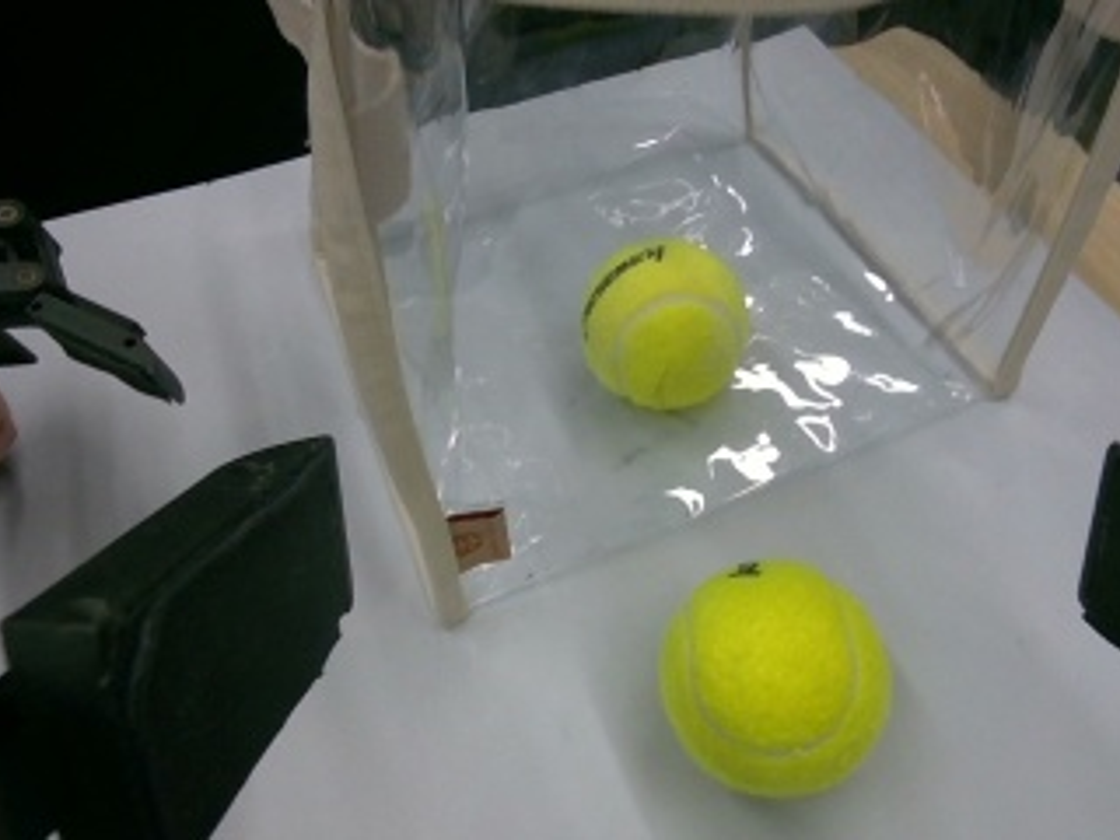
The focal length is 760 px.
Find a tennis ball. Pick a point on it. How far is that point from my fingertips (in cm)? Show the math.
Where the fingertips would meet: at (709, 477), depth ~ 11.2 cm
Tennis ball: at (778, 673), depth ~ 19.5 cm
Forward = object depth - fingertip depth = 19.5 - 11.2 = 8.3 cm
Right of the fingertips ~ 2.5 cm
Down from the fingertips ~ 5.7 cm
Distance = sqrt(forward**2 + right**2 + down**2) = sqrt(8.3**2 + 2.5**2 + 5.7**2) = 10.4 cm
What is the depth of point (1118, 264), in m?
0.395
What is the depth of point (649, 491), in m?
0.297
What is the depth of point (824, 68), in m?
0.464
